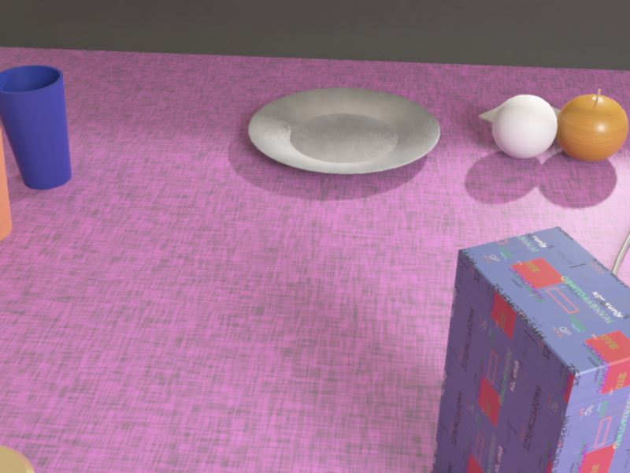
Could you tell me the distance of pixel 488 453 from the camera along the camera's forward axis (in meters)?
0.43

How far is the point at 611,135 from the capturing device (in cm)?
80.6

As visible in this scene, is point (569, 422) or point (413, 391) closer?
point (569, 422)

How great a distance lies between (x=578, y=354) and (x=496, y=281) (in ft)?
0.19

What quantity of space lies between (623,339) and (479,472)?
13.3 cm

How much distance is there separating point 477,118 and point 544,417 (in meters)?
0.61

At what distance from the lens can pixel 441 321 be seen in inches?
24.91

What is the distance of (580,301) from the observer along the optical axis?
0.38m

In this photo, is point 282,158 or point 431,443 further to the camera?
point 282,158

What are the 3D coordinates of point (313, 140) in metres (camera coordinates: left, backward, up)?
(0.002, -0.881, 0.106)

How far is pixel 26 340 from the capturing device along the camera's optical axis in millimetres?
616

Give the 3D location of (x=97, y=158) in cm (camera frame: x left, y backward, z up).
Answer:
(23.4, -85.6, 8.3)

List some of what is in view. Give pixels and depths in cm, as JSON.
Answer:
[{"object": "ball", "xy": [524, 126], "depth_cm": 81.0}, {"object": "plate", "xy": [344, 130], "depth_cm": 90.1}, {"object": "cup", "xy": [36, 124], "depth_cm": 75.6}]

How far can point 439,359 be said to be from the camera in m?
0.60

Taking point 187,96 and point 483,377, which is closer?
point 483,377

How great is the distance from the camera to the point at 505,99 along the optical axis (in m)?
0.98

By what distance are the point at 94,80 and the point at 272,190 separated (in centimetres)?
36.8

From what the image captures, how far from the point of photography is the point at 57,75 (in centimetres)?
78.1
